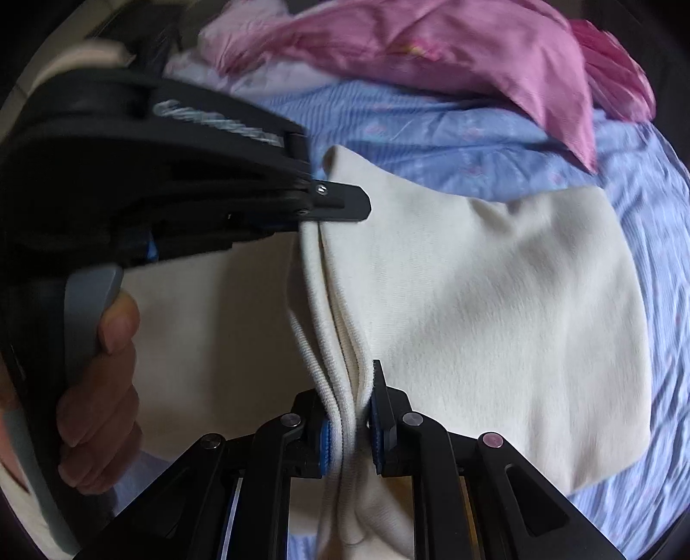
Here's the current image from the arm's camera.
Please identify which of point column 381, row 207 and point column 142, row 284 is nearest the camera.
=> point column 381, row 207
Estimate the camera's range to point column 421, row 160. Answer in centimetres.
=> 22.8 cm
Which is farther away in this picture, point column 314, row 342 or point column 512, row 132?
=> point column 512, row 132
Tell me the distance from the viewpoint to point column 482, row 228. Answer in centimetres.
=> 16.2 cm
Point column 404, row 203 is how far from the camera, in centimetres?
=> 16.3 cm
